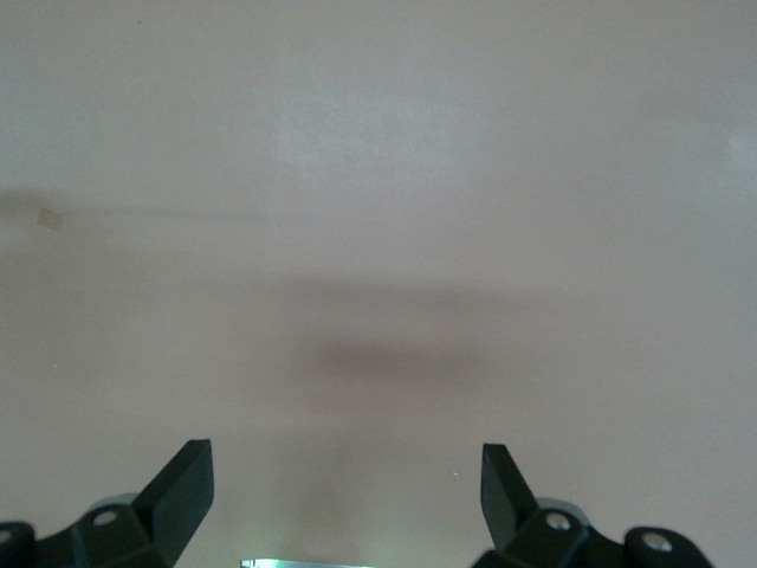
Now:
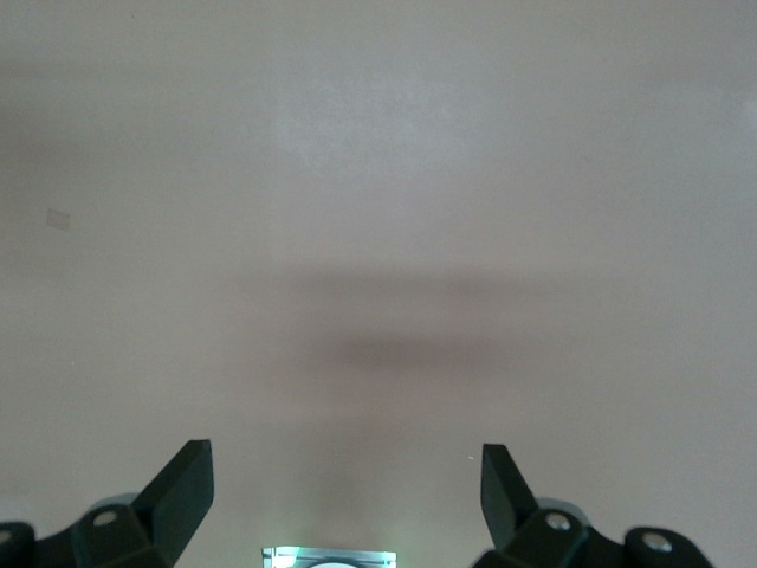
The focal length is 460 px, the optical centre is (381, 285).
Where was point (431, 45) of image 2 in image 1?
[434, 68]
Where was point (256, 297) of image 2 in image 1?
[248, 306]
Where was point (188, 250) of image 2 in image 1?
[182, 256]
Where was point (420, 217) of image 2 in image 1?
[416, 234]
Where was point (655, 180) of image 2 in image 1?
[644, 209]
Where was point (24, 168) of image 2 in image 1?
[18, 166]
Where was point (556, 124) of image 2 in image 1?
[551, 151]
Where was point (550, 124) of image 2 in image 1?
[546, 151]
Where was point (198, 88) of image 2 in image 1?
[201, 96]
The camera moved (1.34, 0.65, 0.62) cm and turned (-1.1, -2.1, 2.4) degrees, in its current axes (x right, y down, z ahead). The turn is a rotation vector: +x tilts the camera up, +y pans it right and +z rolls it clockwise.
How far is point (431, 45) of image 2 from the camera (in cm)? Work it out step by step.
Match in image 1: (434, 68)
Lens distortion: small
With the camera's turn undone = (434, 68) rotated by (1.1, 2.1, -2.4) degrees = (442, 54)
Disparity in x = 442 - 431 = 11 px
Pixels from centre = 442 - 381 = 61 px
Depth = (focal length * move right - pixels from centre * move ahead) / disparity = (460 * 1.34 - 61 * 0.62) / 11 = (616.4 - 37.82) / 11 = 578.58 / 11 = 52.6 cm
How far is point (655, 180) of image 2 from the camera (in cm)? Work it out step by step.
Match in image 1: (644, 209)
Lens distortion: small
With the camera's turn undone = (644, 209) rotated by (1.1, 2.1, -2.4) degrees = (664, 187)
Disparity in x = 664 - 655 = 9 px, too small to triangulate
Depth: about 54.7 cm
